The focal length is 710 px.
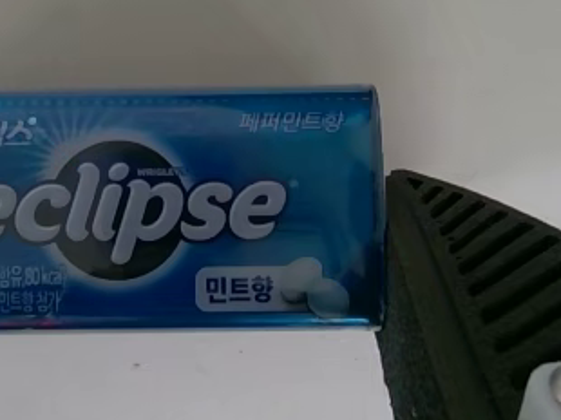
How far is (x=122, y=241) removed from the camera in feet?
0.338

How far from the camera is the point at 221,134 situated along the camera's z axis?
0.344 ft

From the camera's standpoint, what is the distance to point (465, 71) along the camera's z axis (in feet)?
0.465

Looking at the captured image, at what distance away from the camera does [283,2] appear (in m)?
0.131

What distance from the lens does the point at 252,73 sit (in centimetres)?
13.2

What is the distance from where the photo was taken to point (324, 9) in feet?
0.437

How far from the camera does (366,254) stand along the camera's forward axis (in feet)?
0.358

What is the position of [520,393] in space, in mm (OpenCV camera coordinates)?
(25, 19, 79)

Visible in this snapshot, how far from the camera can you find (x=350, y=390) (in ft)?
0.491

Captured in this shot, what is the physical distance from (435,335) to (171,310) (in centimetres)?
3.8

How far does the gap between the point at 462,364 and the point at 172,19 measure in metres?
0.079

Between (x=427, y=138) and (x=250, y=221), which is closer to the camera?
(x=250, y=221)

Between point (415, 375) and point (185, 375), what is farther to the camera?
point (185, 375)

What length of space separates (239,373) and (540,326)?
0.070 m

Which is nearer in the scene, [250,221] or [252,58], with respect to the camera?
[250,221]

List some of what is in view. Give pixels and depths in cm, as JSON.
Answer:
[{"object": "blue box", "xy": [138, 214], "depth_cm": 10.3}]

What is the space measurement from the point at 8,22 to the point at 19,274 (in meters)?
0.049

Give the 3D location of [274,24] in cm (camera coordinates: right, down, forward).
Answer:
(-0.1, -3.5, 13.2)
